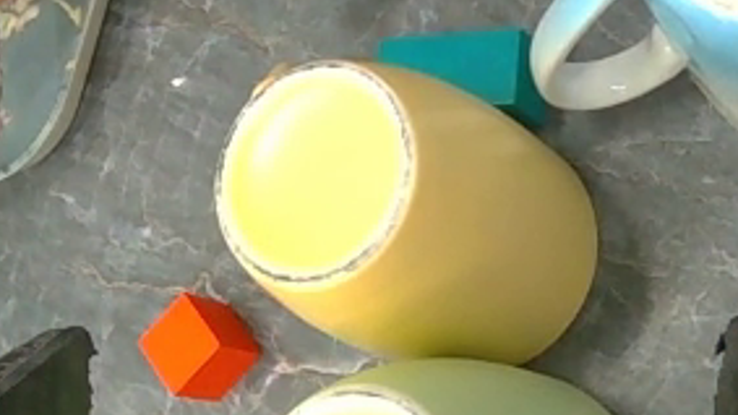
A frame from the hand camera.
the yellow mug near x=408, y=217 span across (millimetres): 70
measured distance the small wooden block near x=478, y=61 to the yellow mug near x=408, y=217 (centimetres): 10.0
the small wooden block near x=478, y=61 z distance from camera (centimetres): 34.7
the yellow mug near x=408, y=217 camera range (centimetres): 26.2
